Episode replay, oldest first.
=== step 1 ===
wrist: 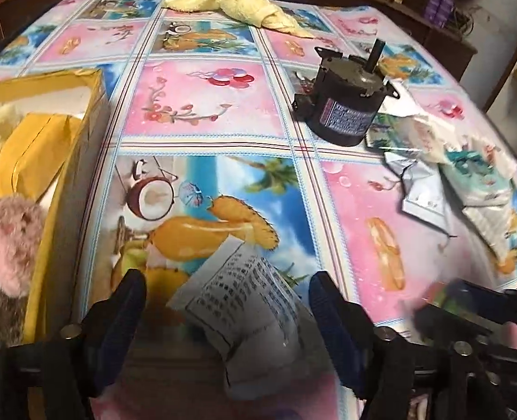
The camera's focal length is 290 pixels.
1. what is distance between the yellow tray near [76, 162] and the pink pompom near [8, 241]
Approximately 5.8 centimeters.
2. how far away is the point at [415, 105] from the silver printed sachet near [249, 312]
Approximately 28.3 centimeters.
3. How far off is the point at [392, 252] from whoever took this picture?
Approximately 17.7 centimeters.
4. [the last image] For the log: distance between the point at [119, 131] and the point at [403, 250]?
Approximately 22.3 centimeters.
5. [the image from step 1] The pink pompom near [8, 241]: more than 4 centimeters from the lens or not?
Yes.
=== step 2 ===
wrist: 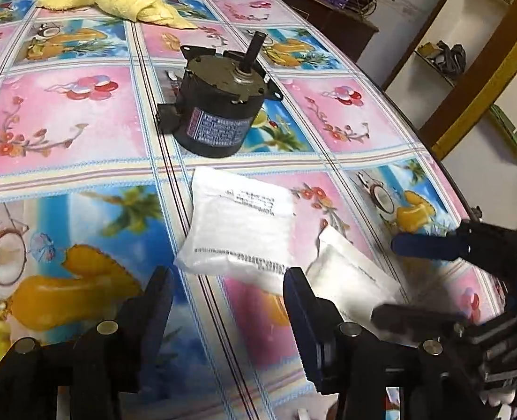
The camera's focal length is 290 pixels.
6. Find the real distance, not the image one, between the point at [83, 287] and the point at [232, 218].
Approximately 9.4 centimeters.
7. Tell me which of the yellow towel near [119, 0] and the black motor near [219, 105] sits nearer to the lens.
The black motor.
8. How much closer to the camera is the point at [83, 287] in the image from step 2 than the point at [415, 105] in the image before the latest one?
15.1 centimeters.
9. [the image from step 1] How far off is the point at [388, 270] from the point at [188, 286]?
Approximately 12.5 centimeters.
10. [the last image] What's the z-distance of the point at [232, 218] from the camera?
Approximately 17.2 centimeters.
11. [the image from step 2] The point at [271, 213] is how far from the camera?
Approximately 18.5 centimeters.
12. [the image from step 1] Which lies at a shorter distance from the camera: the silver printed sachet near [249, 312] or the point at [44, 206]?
The silver printed sachet near [249, 312].
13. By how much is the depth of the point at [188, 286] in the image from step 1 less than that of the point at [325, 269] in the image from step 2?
7.3 centimeters.
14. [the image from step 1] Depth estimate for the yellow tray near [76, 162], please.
Approximately 12.8 centimeters.
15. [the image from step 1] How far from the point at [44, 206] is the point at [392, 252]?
Approximately 22.7 centimeters.
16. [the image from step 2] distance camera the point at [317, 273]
Approximately 18.2 centimeters.
